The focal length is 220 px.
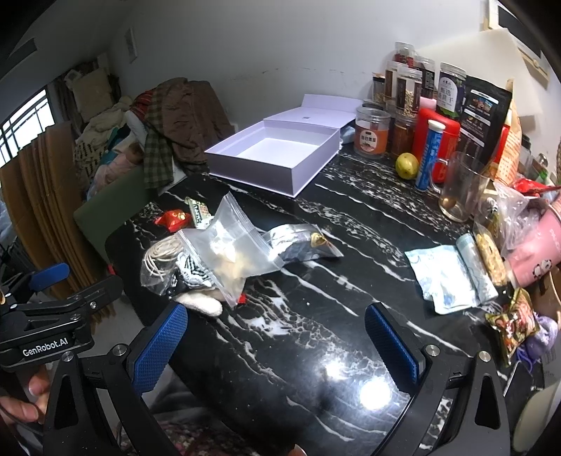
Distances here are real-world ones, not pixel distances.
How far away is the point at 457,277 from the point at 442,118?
30.4 cm

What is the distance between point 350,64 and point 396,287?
0.67m

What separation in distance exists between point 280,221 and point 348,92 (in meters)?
0.57

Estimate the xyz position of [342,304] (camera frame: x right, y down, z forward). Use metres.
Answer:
(0.075, 0.074, 0.233)

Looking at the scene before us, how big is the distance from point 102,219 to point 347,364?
123.0 centimetres

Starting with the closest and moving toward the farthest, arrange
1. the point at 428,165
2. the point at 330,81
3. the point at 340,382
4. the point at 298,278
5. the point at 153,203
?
the point at 340,382
the point at 298,278
the point at 428,165
the point at 153,203
the point at 330,81

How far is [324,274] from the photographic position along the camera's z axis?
26.3cm

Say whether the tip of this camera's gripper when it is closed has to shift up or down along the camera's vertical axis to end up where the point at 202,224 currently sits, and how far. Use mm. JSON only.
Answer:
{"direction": "up", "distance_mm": 55}

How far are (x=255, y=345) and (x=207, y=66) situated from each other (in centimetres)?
125.0

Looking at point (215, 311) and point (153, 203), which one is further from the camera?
point (153, 203)

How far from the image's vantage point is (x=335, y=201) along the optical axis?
0.36 meters

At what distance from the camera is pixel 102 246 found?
921 mm

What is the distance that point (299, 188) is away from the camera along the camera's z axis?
38.1cm

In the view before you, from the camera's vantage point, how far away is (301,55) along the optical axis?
56.0cm

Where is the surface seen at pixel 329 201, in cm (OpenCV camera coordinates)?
(8.9, -6.5, 35.9)

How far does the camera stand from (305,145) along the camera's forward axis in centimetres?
51.2

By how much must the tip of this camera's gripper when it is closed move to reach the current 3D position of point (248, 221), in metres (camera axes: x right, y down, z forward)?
(-0.029, -0.054, 0.079)

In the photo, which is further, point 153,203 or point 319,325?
point 153,203

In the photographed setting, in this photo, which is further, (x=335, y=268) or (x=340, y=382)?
(x=335, y=268)

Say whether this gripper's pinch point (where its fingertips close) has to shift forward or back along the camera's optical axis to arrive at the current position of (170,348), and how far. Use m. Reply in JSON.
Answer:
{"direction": "back", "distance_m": 0.043}

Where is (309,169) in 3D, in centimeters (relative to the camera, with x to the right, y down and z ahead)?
(6.1, -13.0, 38.7)

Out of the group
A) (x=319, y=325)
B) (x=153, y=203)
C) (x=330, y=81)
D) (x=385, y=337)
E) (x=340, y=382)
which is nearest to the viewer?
(x=385, y=337)

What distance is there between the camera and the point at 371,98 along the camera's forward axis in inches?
20.92

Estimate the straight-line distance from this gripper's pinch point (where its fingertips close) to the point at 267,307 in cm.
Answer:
11.9

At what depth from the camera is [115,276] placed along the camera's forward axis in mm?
128

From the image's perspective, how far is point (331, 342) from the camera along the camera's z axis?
0.670 feet

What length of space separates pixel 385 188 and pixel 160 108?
2.955ft
